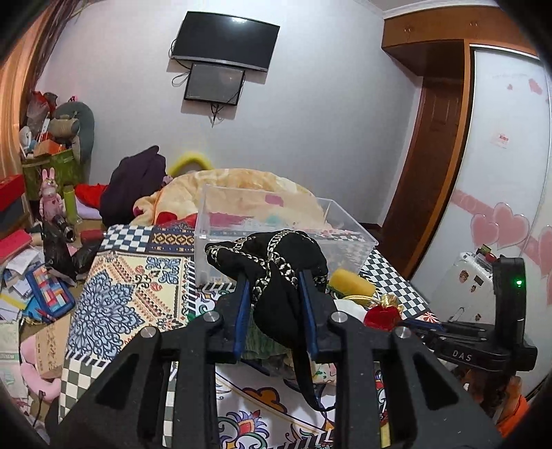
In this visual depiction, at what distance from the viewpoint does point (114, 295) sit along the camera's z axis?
0.622 feet

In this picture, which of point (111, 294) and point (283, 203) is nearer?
point (111, 294)

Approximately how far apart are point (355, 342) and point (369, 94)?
2.233 metres

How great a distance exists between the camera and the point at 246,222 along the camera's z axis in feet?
1.321

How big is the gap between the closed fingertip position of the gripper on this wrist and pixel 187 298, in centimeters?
15.2

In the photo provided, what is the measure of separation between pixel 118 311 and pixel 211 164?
1537mm

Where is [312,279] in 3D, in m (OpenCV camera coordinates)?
(0.018, 0.029, 0.105)

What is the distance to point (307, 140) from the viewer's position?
5.617 ft

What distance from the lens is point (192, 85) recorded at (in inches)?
46.42

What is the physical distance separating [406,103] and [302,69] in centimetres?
134.3

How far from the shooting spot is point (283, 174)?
180.0 centimetres

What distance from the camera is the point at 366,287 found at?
25.9cm

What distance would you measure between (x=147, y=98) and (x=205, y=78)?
0.471 metres

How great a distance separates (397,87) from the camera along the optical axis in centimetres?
168.8

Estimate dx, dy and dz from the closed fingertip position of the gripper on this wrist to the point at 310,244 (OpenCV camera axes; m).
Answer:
(0.023, -0.020, 0.009)

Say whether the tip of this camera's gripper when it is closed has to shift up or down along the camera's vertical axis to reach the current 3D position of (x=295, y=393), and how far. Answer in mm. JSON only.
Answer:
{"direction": "down", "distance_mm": 124}

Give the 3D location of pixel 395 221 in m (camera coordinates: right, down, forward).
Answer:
(1.382, -0.021, 2.199)

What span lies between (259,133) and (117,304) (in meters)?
1.602

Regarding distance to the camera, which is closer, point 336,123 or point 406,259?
point 336,123

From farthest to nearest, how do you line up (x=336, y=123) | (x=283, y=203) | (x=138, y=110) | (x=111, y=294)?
(x=336, y=123) > (x=138, y=110) > (x=283, y=203) > (x=111, y=294)

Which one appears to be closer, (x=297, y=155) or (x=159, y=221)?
(x=159, y=221)

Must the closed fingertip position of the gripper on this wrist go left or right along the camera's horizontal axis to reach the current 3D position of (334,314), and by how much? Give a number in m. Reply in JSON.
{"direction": "right", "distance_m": 0.024}

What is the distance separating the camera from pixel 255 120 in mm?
1512

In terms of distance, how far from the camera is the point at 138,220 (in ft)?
1.813

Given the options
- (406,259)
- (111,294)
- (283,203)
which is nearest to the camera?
(111,294)

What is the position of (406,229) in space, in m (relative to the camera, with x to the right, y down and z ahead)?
(1.425, 0.068, 2.022)

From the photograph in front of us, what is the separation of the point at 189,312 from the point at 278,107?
1.657 metres
